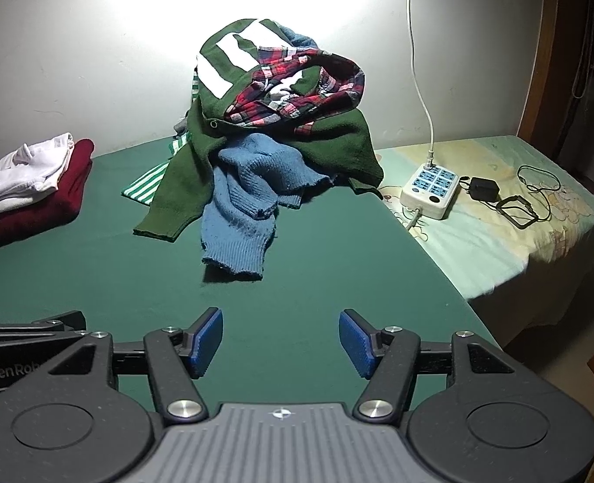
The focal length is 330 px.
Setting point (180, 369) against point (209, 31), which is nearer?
point (180, 369)

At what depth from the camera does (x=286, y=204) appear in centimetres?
42.3

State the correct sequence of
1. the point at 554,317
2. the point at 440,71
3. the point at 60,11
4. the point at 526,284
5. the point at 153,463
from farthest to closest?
1. the point at 554,317
2. the point at 440,71
3. the point at 526,284
4. the point at 60,11
5. the point at 153,463

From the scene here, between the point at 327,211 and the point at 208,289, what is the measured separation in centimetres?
18.4

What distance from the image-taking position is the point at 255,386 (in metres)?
0.25

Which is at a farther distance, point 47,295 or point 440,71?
point 440,71

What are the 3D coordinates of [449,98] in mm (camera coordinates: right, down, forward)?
(450, -412, 810)

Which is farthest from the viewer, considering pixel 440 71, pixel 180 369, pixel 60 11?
pixel 440 71

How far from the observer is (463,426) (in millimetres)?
49

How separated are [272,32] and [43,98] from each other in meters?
0.46

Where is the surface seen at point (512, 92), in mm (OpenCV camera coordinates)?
(775, -521, 884)

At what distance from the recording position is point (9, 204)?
34.8 centimetres

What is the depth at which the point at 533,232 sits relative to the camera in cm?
58.0

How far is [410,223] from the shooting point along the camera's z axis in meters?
0.59

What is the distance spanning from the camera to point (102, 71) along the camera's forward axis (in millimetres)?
473

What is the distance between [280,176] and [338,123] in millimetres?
114

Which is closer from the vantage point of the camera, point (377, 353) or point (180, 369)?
point (180, 369)

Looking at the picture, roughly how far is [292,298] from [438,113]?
78.4cm

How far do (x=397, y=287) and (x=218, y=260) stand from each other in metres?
0.19

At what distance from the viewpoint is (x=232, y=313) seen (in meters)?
0.30

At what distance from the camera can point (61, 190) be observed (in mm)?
391

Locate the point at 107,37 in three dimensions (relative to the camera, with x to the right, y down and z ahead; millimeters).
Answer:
(-344, -374, 435)

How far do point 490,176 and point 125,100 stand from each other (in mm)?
880
